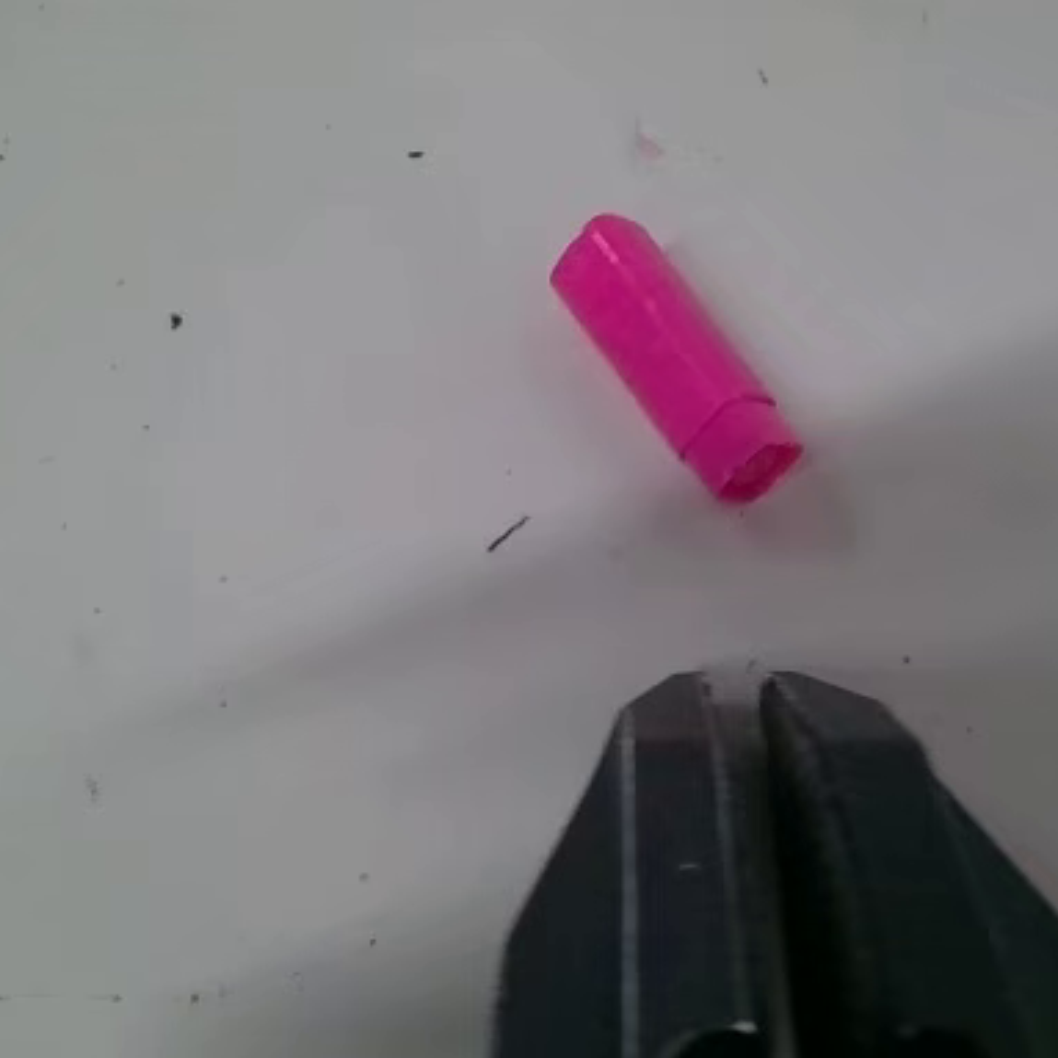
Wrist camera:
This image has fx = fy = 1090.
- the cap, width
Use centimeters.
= 1.1
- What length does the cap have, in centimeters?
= 3.2
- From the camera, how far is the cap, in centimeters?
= 10.4
